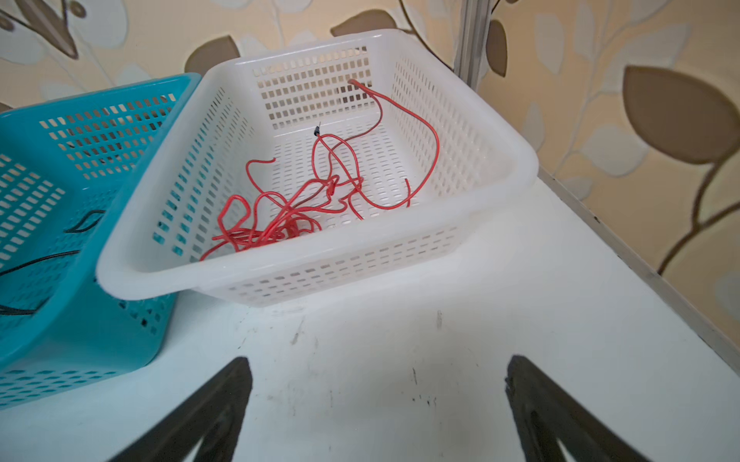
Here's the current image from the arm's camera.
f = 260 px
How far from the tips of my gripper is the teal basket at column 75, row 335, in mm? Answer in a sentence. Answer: From the end effector fingertips to the teal basket at column 75, row 335 it is 175 millimeters.
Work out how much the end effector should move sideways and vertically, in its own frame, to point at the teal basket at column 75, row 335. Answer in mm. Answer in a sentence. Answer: Move the gripper 169 millimeters to the left and 28 millimeters down.
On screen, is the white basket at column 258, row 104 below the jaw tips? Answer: No.
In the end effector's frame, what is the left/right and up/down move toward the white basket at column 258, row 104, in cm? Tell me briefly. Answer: Move 18.0 centimeters to the left and 6.7 centimeters up.
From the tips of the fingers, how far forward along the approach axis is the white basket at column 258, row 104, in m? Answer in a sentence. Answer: The fingertips would draw level with the white basket at column 258, row 104 after a forward move of 0.358 meters.
